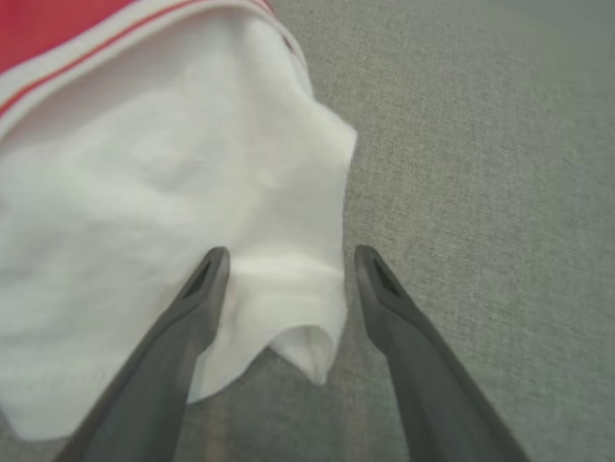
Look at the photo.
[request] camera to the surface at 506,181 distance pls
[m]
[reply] Around 0.142 m.
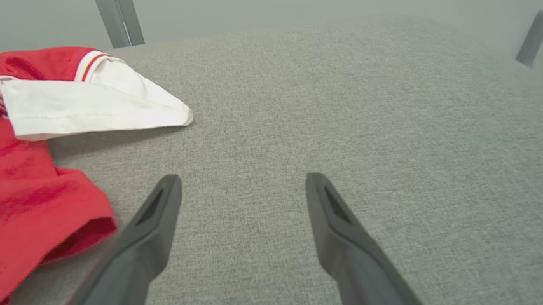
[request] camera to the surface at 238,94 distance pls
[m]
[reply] Around 0.272 m.
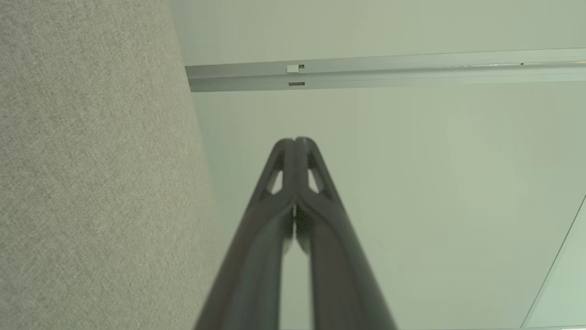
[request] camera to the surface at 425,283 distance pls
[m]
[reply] Around 1.151 m.
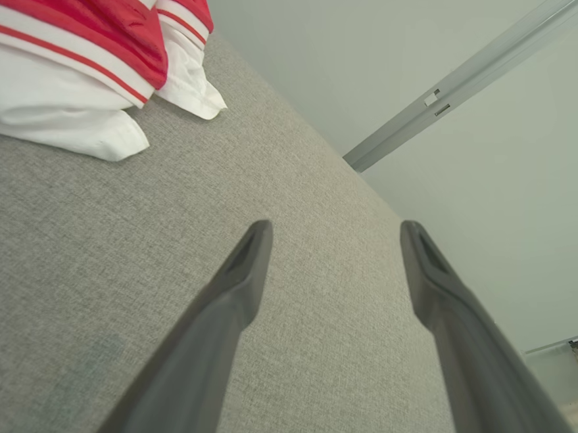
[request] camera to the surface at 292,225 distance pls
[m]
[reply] Around 0.269 m.
